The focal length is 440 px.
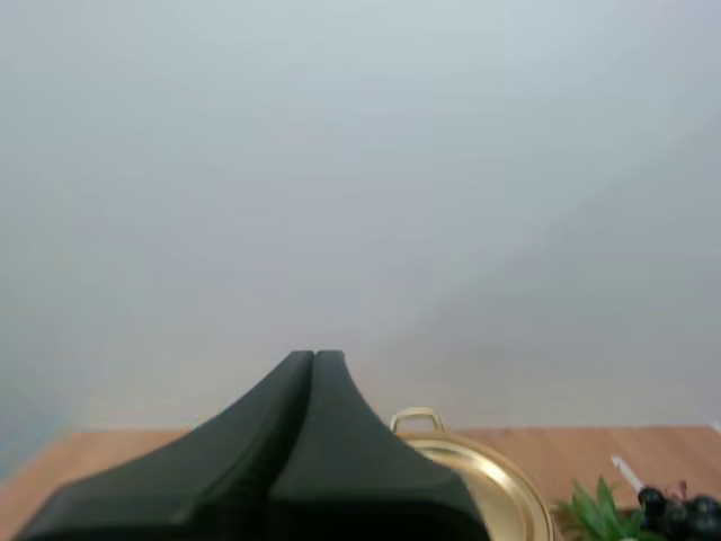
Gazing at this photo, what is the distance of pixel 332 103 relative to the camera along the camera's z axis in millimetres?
442

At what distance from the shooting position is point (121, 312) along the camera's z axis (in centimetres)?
50.1

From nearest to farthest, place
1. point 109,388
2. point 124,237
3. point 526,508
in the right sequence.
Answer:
point 526,508
point 124,237
point 109,388

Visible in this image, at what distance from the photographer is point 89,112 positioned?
1.431 ft

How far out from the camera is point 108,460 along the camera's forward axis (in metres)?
0.490

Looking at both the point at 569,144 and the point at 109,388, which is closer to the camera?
the point at 569,144

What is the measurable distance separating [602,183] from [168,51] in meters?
0.466

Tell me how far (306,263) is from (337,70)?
20.2 cm

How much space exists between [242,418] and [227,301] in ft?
1.451

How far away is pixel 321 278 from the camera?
1.624 feet

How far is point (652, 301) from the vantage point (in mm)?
511

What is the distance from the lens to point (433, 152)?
45.8cm

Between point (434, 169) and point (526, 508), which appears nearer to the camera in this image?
point (526, 508)

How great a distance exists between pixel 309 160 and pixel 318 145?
0.058 feet

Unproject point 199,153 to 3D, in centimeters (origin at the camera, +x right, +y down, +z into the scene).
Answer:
(-17.4, -12.0, 45.2)

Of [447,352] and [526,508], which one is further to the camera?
[447,352]

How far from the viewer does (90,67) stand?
42.4 cm

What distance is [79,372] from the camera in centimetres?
52.1

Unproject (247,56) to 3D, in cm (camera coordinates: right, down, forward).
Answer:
(-11.9, -20.8, 42.6)

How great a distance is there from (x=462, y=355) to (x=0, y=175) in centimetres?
53.9

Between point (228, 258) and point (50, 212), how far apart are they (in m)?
0.193

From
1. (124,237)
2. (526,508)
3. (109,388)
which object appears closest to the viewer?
(526,508)

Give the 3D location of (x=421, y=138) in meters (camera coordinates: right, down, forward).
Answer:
(0.055, -0.136, 0.454)
